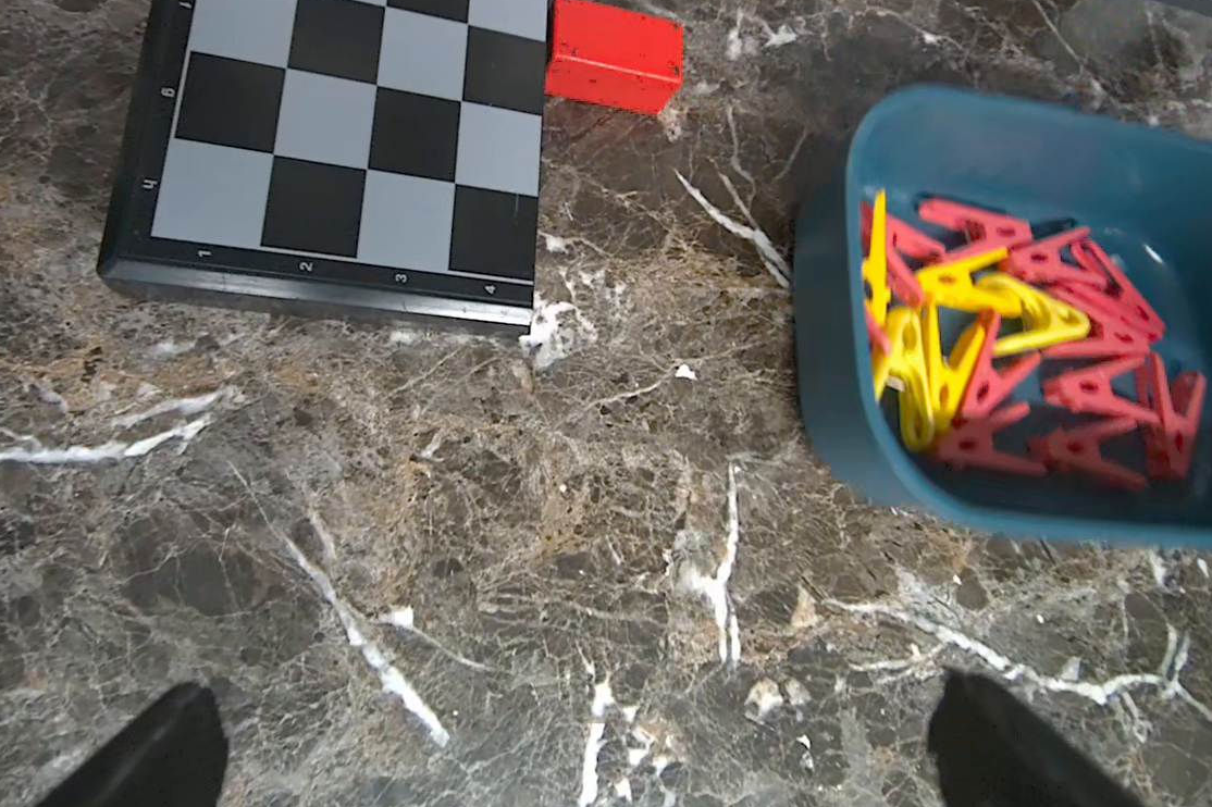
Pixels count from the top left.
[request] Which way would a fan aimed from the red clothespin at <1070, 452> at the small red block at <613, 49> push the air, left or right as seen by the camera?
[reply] left
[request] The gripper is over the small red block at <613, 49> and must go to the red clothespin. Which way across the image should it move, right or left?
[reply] right
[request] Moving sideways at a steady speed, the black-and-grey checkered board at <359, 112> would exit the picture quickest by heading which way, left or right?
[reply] left
